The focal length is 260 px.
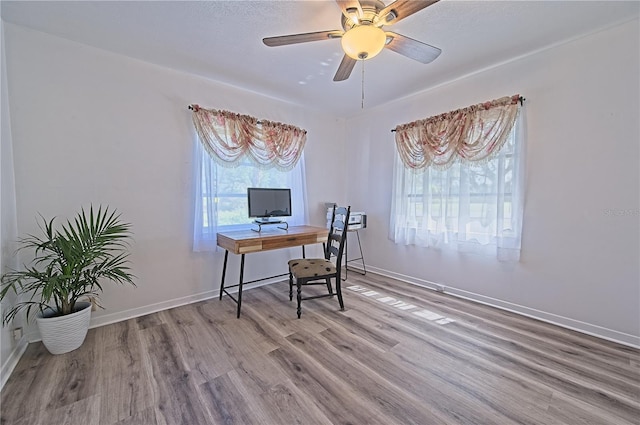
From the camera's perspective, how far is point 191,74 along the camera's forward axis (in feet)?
8.94

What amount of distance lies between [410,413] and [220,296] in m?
2.20

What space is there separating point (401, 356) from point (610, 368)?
53.0 inches

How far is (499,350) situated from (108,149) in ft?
11.9

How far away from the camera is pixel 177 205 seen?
2686mm

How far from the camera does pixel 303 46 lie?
2.22 m

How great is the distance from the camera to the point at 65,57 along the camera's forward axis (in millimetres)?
2133

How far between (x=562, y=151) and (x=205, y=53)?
3243 millimetres

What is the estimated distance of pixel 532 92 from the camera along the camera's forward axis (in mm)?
2385

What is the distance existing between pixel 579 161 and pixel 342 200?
274 cm

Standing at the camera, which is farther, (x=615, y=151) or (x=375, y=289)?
(x=375, y=289)

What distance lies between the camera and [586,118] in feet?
6.98

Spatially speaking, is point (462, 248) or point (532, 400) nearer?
point (532, 400)

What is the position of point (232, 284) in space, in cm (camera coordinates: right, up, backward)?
(-103, -85, -307)

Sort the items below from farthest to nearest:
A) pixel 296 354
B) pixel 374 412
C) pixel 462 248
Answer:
pixel 462 248, pixel 296 354, pixel 374 412

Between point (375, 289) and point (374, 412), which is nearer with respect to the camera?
point (374, 412)

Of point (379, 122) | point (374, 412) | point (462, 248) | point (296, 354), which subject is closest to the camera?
point (374, 412)

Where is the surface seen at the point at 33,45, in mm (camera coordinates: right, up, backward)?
(-2221, 1295, -2016)

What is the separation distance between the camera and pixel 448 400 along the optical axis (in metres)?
1.47

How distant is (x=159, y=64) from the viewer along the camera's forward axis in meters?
2.53

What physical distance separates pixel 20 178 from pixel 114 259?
879 millimetres

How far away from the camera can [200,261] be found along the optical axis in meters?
2.86

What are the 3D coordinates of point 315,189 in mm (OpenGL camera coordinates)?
(-67, 342, -3861)
